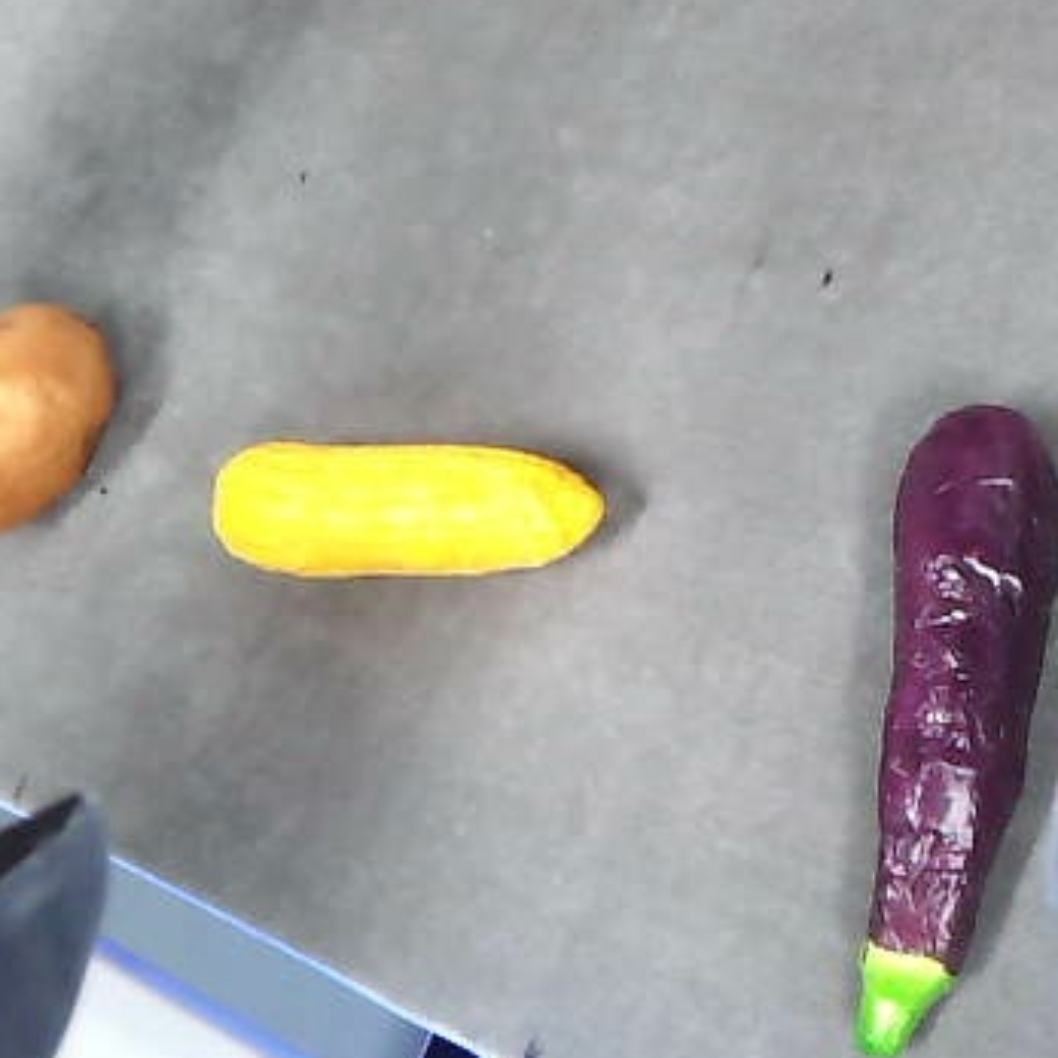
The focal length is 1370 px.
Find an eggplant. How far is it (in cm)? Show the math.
Location: (968, 675)
Edges: (943, 999), (987, 406)
Apparent span = √((987 - 943)² + (999 - 406)²) = 595 px
Real span ≈ 15.2 cm
Distance from the camera = focal length × real span / apparent span = 1370 × 15.2 / 595 = 35.0 cm
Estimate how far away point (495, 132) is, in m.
0.493
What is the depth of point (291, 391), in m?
0.496
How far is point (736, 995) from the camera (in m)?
0.377
